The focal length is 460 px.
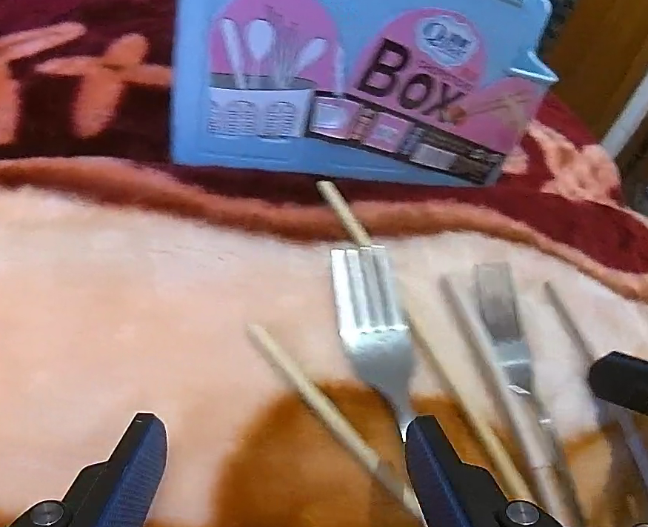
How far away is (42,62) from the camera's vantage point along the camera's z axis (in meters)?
0.226

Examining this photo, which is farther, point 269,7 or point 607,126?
point 607,126

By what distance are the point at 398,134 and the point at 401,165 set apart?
0.064ft

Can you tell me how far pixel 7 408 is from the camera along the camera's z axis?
11.0 centimetres

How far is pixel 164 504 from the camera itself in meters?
0.110

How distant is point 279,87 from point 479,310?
0.123 metres

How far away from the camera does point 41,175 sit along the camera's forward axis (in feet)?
0.551

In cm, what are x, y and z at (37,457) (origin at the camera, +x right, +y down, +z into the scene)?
(-8.3, 5.5, 10.5)

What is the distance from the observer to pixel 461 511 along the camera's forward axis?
75mm

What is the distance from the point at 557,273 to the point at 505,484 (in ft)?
0.407

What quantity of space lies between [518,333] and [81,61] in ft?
0.926

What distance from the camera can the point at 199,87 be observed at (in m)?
0.175

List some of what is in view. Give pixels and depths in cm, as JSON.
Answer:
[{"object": "fork", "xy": [375, 330], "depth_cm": 16.4}, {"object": "bamboo chopstick", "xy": [330, 411], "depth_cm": 13.9}, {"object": "light blue utensil box", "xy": [352, 55], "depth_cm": 17.3}]

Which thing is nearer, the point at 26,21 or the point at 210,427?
the point at 210,427

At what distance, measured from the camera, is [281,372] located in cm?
14.6

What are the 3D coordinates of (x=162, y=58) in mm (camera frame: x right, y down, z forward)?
(-97, -130, 252)

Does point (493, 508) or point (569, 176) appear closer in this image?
point (493, 508)

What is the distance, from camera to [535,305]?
19.9 centimetres
